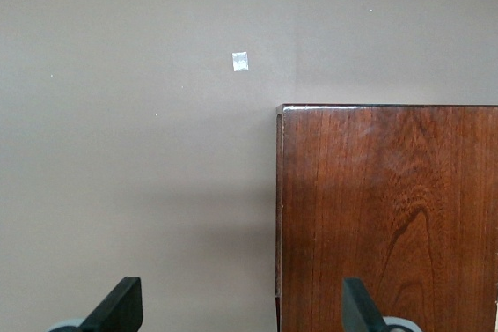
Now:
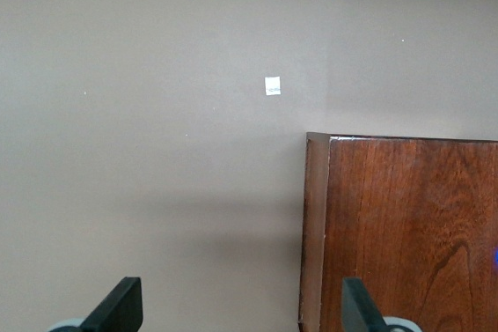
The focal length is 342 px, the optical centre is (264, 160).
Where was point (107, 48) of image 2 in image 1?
[72, 29]
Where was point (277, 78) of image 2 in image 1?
[244, 54]
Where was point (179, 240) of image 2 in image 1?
[154, 220]
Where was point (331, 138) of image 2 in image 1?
[285, 108]
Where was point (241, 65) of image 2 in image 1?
[207, 42]
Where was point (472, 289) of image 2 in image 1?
[432, 254]
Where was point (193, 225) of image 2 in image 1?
[167, 205]
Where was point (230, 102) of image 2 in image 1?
[199, 80]
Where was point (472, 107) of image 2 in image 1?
[444, 77]
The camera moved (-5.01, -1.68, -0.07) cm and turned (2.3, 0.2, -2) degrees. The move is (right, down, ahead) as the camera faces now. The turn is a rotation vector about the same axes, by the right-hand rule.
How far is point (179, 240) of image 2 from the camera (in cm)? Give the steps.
In image 1: (154, 220)
Lens distortion: small
Corrected for the turn = (154, 220) rotated by (-2.3, -0.2, 2) degrees = (150, 230)
Shift in x = 150 - 179 = -29 px
Pixels from centre = 150 - 264 = -114 px
Depth = (focal length * move right - pixels from centre * move ahead) / shift = (342 * (-5.01) - (-114) * (-0.07)) / (-29) = (-1713.42 - 7.98) / (-29) = -1721.4 / (-29) = 59.4 cm
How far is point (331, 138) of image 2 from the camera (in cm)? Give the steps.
In image 1: (285, 108)
Lens distortion: small
Corrected for the turn = (285, 108) rotated by (-2.3, -0.2, 2) degrees = (285, 123)
Shift in x = 285 - 331 = -46 px
Pixels from centre = 285 - 264 = 21 px
Depth = (focal length * move right - pixels from centre * move ahead) / shift = (342 * (-5.01) - 21 * (-0.07)) / (-46) = (-1713.42 - (-1.47)) / (-46) = -1711.95 / (-46) = 37.2 cm
